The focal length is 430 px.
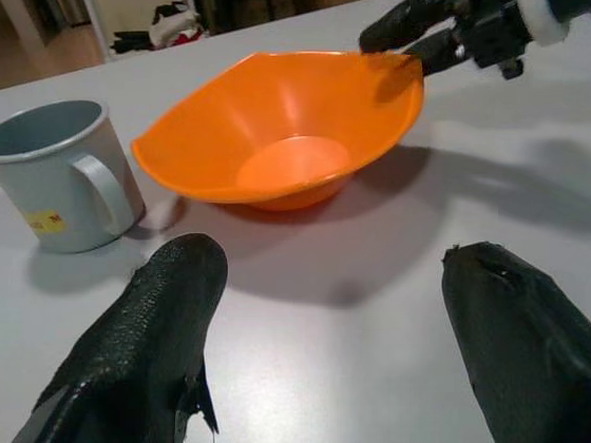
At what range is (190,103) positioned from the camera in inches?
13.49

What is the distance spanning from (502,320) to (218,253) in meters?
0.057

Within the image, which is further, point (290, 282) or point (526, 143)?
point (526, 143)

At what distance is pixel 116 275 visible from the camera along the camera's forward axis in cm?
27.4

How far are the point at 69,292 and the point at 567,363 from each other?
27.3cm

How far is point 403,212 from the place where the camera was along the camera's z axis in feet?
0.938

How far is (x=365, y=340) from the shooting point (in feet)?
0.713

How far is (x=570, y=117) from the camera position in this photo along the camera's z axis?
34.9 centimetres

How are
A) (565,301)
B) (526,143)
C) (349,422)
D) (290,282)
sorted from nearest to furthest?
1. (565,301)
2. (349,422)
3. (290,282)
4. (526,143)

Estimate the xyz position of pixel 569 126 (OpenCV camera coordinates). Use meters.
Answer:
(0.217, -0.076, 0.340)

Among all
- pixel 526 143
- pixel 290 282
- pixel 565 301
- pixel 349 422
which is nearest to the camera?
pixel 565 301

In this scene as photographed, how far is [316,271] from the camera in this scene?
0.256m

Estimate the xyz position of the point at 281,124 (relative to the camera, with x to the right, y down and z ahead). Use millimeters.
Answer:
(-12, -82, 370)

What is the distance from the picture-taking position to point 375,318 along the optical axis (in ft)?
0.743

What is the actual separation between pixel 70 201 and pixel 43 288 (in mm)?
58

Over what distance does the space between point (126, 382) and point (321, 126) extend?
322mm

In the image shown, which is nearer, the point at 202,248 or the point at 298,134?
the point at 202,248

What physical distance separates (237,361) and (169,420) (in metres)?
0.153

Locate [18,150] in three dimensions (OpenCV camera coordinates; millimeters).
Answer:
(-191, -49, 298)

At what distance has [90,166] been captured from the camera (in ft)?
0.841

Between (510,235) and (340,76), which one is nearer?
(510,235)

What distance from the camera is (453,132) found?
34.9cm

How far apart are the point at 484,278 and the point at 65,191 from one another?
25.7 cm
